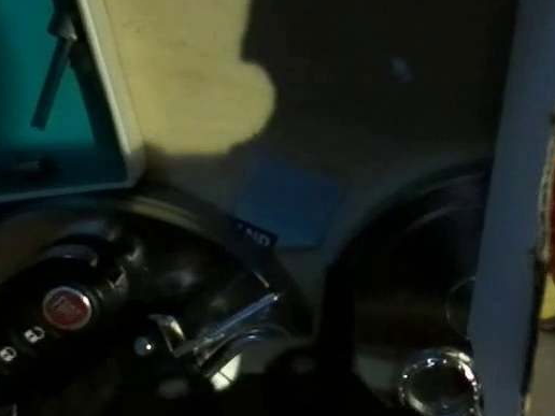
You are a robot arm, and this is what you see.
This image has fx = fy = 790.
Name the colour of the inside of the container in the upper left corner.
Teal
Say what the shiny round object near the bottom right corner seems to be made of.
It seems to be made of shiny metal or glass.
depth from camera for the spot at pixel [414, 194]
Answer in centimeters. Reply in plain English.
The spot at pixel [414, 194] sits about 24.1 centimeters away.
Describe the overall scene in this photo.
The photo shows a dim, cluttered surface with a strong shadow across a pale yellowish area. A black key fob with a red button and lock symbols lies at the lower left, below a teal-lined container with a light rim. Dark curved shapes and shiny pieces fill the lower part of the view.
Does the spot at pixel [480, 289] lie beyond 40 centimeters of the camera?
no
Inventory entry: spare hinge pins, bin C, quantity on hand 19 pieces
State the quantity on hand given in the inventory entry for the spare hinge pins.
19 pieces
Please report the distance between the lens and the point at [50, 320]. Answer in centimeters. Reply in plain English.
25.3 centimeters from the camera.
